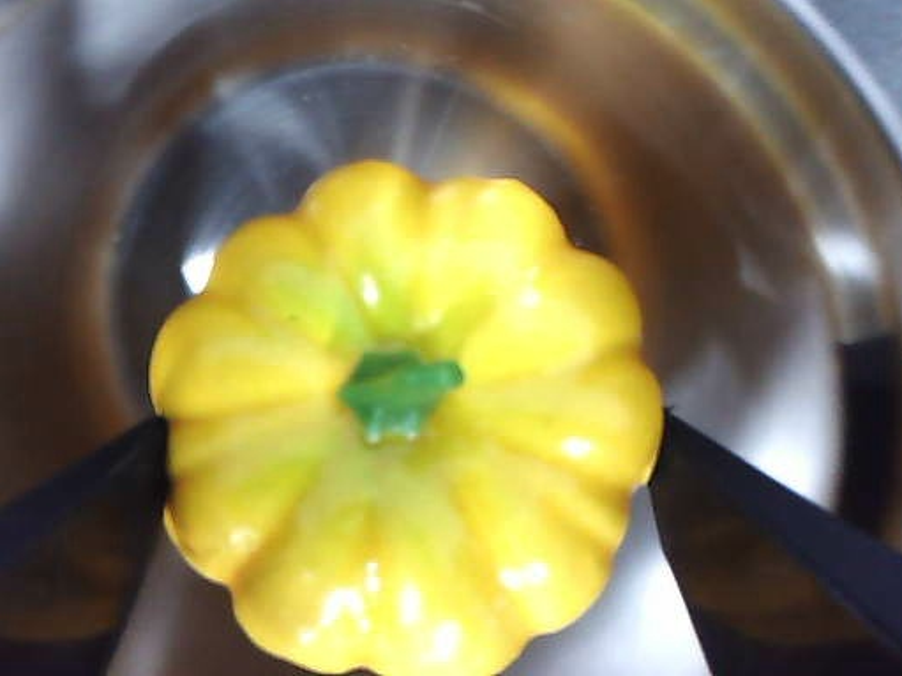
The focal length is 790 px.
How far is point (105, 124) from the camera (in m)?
0.150
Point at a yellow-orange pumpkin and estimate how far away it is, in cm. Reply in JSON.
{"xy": [401, 412], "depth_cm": 9.7}
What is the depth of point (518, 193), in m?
0.110
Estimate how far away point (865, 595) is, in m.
0.074
